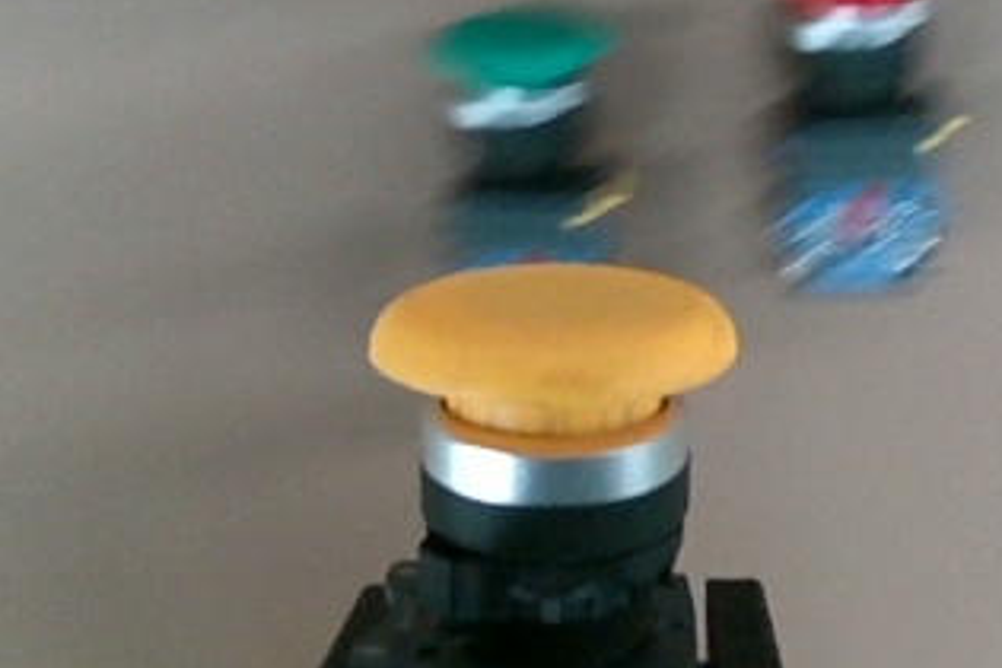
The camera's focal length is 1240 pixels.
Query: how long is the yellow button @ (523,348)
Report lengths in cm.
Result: ~4.0 centimeters
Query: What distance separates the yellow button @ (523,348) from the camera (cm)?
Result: ~12.9 centimeters
